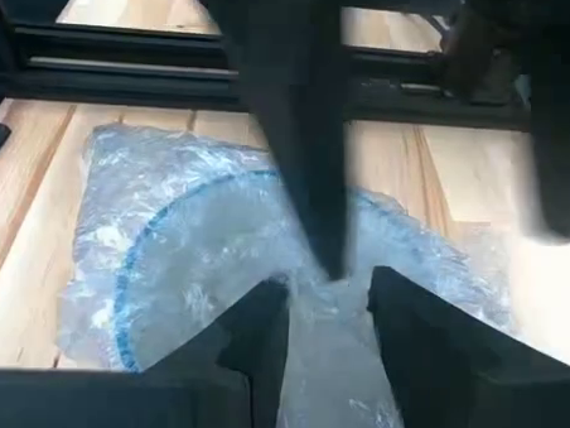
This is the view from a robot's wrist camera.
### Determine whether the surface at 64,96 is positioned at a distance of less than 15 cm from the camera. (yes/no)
No

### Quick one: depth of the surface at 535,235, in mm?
~262 mm

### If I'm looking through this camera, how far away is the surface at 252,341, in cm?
~6.6 cm

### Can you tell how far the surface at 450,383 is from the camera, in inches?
~2.5 in

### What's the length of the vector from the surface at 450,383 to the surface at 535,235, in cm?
~24.1 cm

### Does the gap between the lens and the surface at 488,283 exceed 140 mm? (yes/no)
Yes

